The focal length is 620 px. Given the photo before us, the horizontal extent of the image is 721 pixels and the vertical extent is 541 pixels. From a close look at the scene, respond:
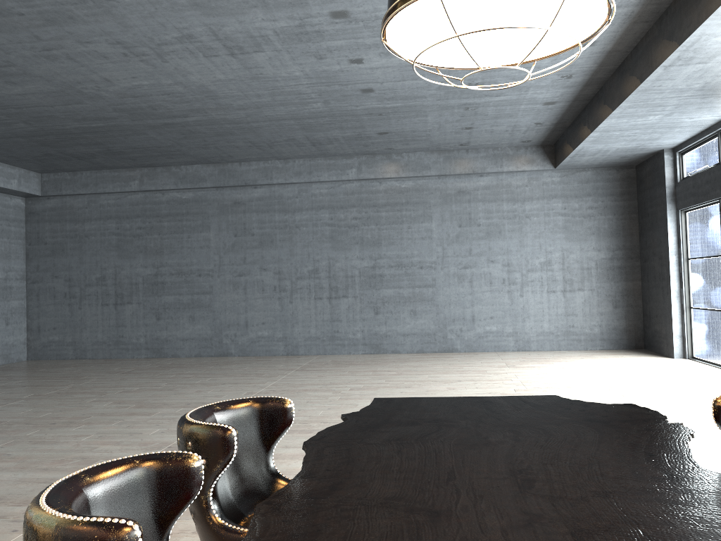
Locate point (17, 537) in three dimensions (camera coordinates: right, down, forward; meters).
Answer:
(-2.12, 1.69, 3.86)

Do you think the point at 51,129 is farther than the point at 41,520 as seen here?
Yes

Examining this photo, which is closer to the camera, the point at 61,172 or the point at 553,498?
the point at 553,498

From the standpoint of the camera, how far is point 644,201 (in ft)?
41.2

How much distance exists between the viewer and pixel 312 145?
12.5 metres

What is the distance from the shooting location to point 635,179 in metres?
13.0

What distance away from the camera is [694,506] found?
1513 millimetres

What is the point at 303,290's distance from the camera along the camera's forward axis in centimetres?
1384

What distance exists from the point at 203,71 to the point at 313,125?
3.13 metres

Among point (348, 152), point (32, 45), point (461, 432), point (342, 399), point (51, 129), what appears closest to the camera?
point (461, 432)

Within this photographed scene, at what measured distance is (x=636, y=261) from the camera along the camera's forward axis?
1298 cm

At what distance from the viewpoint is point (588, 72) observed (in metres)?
8.62

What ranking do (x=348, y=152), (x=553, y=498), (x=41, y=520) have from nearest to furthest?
(x=41, y=520)
(x=553, y=498)
(x=348, y=152)

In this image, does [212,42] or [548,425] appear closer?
[548,425]

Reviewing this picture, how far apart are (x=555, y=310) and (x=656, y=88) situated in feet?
20.6

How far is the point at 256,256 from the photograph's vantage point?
1399cm

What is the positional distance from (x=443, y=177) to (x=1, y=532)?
11.0 m

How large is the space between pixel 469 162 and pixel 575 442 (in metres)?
11.6

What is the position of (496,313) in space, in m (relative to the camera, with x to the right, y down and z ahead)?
(2.89, 1.06, 13.30)

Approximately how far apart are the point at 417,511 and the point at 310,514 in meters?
0.26

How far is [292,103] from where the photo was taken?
962cm

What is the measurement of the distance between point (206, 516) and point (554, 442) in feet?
3.86

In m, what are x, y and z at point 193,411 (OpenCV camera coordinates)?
(-0.54, 0.48, 2.02)
